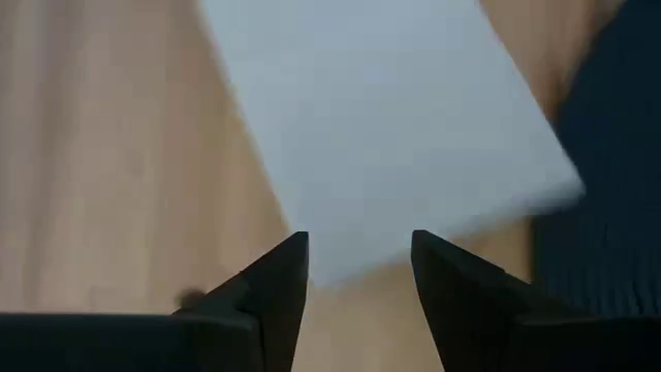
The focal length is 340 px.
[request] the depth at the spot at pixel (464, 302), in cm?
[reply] 7.2 centimetres.
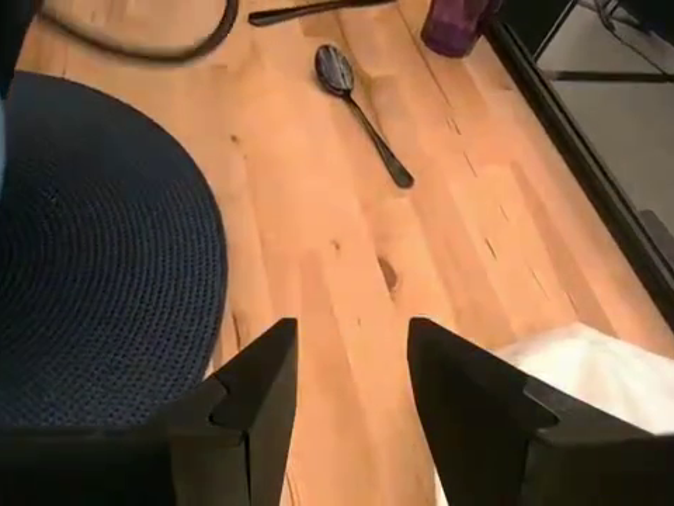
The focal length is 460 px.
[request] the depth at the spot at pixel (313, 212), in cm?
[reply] 36.2 centimetres.
